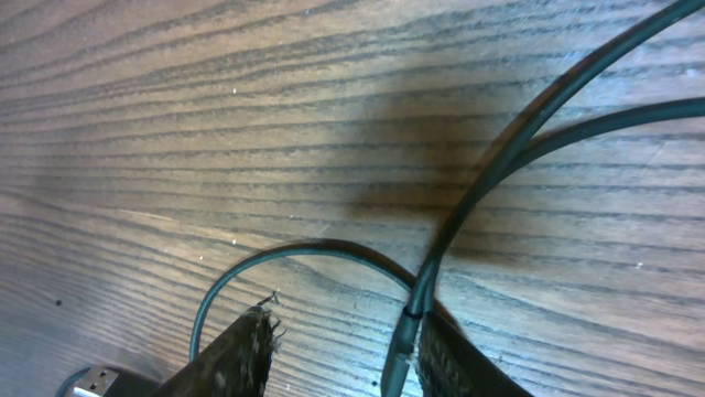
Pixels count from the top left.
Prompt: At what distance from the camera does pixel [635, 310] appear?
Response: about 103 mm

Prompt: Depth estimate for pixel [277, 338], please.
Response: about 146 mm

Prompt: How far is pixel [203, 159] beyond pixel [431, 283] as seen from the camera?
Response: about 22 mm

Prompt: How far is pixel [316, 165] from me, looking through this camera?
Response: about 127 mm

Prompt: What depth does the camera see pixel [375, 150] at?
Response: about 119 mm

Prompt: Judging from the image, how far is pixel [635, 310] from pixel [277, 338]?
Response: about 123 mm

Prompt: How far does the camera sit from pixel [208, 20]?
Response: about 130 mm

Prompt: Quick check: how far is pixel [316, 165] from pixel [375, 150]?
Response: about 22 mm

